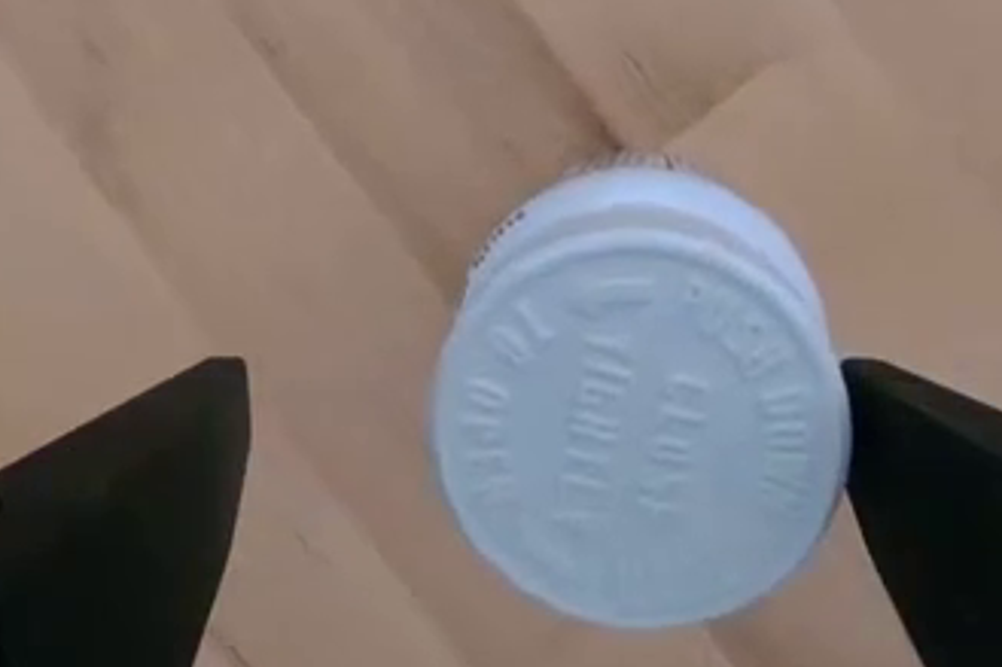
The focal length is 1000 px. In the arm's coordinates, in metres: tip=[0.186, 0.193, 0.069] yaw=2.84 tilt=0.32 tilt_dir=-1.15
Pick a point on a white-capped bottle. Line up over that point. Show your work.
White-capped bottle: pixel (638, 397)
Where the gripper would land: (554, 393)
Offset right in the picture ≈ 0.010 m
Offset up in the picture ≈ 0.003 m
Picture right, in the arm's axes = (cos(yaw), sin(yaw)) = (cos(2.84), sin(2.84)) = (-0.955, 0.297)
Picture up, in the arm's axes = (-sin(yaw), cos(yaw)) = (-0.297, -0.955)
Move = offset right × picture right + offset up × picture up = 0.010 × (-0.955, 0.297) + 0.003 × (-0.297, -0.955) = (-0.010, 0.000) m
Target = tip + move = (0.186, 0.193) + (-0.010, 0.000) = (0.176, 0.193) m
Length of the move = √((-0.010)² + 0.000²) = 0.010 m
Lined up to begin with (within 0.02 m)? 0.010 < 0.02, so yes
